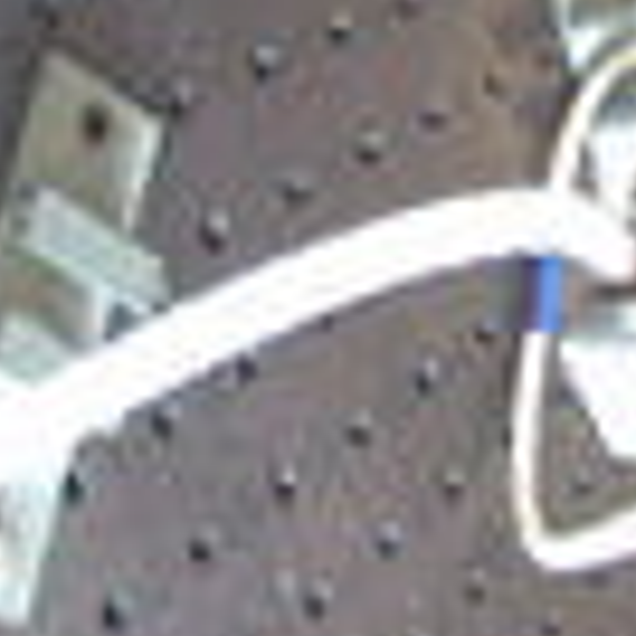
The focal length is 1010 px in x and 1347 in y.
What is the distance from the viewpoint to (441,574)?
0.944ft

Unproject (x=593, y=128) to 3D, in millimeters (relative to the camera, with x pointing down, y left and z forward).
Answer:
(-47, -90, 321)

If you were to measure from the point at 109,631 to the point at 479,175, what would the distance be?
14.8 cm

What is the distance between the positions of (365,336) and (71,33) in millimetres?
100

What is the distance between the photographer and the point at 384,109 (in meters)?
0.278

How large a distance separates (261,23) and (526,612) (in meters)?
0.159

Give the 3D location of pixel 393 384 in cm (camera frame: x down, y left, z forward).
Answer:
(1.4, -2.1, 27.8)

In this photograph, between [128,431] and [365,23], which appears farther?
[365,23]

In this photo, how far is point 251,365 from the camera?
0.832 feet

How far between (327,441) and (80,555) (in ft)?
0.235

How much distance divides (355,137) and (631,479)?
143mm

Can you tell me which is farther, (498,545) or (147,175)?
(498,545)

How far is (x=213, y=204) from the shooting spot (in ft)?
0.809

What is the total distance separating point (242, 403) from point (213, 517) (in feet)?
0.073

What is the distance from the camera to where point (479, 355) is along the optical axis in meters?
0.297

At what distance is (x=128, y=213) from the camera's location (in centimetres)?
22.9

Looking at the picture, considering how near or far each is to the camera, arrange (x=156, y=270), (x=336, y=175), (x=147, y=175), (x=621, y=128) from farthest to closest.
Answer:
(x=621, y=128) > (x=336, y=175) > (x=147, y=175) > (x=156, y=270)

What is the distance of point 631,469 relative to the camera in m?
0.340

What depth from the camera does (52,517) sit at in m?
0.220

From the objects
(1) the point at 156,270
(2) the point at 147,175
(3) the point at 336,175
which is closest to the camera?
(1) the point at 156,270

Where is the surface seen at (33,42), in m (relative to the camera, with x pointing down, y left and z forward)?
(-0.046, 0.064, 0.219)

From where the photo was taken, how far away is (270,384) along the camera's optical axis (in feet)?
0.837

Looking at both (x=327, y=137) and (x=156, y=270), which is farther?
(x=327, y=137)
